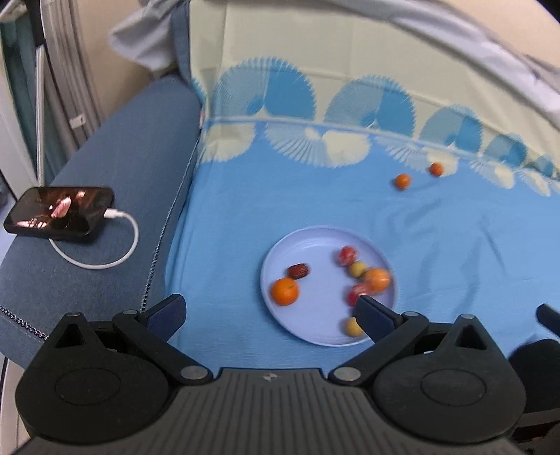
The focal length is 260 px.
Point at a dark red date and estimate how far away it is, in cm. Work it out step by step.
Pixel: (298, 271)
Opposite edges: (286, 274), (309, 268)
Size in pixels = √((309 - 286)² + (274 - 268)²) = 24 px
True size ≈ 3.3 cm
Depth = focal length × true size / size in pixels = 260 × 3.3 / 24 = 35.8 cm
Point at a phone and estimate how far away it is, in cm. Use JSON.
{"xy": [60, 212], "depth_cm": 22.0}
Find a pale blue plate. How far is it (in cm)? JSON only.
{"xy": [311, 245], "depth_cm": 40.9}
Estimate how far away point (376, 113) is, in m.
0.611
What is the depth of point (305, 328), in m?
0.324
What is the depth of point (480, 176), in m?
0.580
